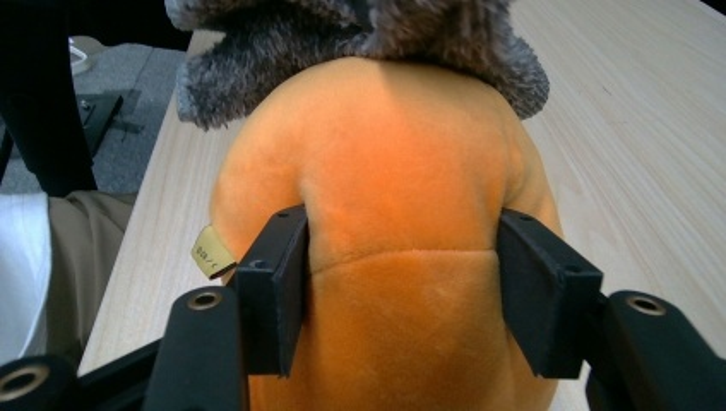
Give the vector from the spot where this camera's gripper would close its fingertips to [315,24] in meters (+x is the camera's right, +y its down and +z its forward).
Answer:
(-0.024, -0.064, 0.005)

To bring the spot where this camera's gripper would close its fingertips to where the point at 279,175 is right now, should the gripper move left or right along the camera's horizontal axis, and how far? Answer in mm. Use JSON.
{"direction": "left", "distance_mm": 29}

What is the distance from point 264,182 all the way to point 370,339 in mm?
46

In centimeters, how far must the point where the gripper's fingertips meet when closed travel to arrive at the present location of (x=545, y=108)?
23.3

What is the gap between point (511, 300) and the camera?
82mm

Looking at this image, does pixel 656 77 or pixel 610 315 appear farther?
pixel 656 77

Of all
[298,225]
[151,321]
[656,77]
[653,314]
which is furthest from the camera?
[656,77]

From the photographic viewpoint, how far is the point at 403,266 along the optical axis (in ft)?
0.258

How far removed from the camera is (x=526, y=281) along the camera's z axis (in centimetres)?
7.7

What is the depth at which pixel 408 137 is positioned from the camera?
0.270 ft

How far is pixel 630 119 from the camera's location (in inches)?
11.33

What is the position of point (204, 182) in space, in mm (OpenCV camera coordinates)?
(-89, -13, 208)

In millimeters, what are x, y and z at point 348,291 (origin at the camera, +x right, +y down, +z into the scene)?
(-3, 18, 79)

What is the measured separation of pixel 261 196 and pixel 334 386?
0.048 metres

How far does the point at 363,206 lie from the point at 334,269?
0.049 feet

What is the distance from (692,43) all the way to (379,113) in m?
0.482

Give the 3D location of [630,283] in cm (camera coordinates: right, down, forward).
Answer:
(13.8, 4.0, 19.0)

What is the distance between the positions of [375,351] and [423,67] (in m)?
0.067

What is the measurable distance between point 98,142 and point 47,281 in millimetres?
1102

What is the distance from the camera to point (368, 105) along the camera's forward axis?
8.5 cm

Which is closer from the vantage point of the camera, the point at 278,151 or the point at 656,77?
the point at 278,151

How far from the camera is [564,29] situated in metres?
0.383

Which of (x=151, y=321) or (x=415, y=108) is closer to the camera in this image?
(x=415, y=108)

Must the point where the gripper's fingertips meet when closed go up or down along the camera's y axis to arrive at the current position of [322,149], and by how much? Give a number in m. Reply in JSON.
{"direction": "up", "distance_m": 0.019}

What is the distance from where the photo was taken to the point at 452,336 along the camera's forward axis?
0.259 feet

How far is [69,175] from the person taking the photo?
0.430 m

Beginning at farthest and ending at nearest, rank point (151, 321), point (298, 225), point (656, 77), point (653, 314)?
point (656, 77), point (151, 321), point (298, 225), point (653, 314)
